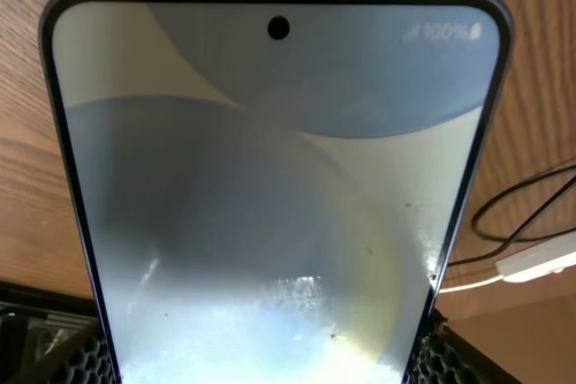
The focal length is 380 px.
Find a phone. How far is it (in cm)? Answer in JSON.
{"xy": [273, 125], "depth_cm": 6.4}
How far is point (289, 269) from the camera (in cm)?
7.8
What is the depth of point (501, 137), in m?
0.248
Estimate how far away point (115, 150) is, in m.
0.066
